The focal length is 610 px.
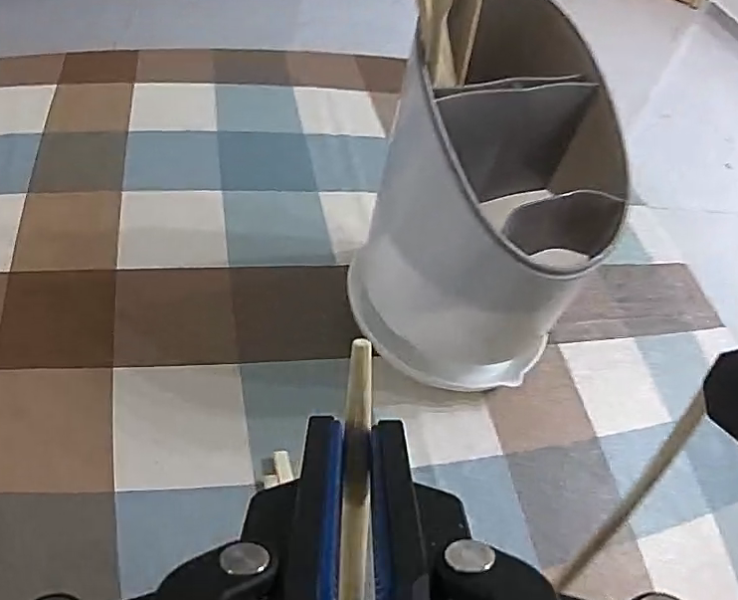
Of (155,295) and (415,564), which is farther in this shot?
(155,295)

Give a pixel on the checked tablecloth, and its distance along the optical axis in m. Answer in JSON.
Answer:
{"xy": [55, 307], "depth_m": 0.284}

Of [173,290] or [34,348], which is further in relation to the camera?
[173,290]

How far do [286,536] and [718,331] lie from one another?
0.416 m

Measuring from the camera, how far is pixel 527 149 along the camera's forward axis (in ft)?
0.906

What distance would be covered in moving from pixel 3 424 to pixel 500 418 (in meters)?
0.244

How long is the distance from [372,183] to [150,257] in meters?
0.157

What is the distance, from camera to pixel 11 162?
338 millimetres

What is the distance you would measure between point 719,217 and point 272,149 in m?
1.150

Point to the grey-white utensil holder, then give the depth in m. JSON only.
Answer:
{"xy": [452, 250], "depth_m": 0.238}

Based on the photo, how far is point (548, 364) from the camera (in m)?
0.341

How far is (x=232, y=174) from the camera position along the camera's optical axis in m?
0.378

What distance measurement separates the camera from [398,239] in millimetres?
261

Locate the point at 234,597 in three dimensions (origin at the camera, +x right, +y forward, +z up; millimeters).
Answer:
(-17, 70, -38)

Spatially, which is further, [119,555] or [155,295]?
[155,295]

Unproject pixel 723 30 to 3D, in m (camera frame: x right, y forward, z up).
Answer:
(1.732, 2.409, 1.294)

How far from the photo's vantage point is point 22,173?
335mm

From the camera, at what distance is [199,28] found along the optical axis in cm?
115.4

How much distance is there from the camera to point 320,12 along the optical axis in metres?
1.319
